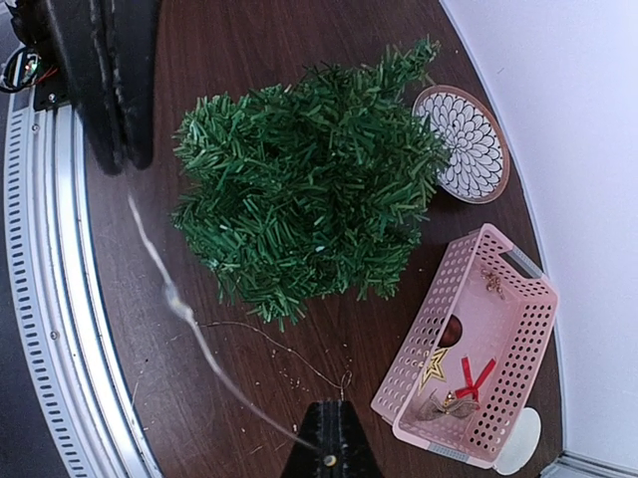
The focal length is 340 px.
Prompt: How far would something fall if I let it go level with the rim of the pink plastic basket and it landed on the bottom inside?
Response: 3.1 in

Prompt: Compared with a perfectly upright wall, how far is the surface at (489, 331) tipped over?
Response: 89 deg

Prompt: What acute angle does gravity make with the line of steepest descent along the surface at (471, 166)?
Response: 87 deg

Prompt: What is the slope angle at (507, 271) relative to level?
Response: 83 deg

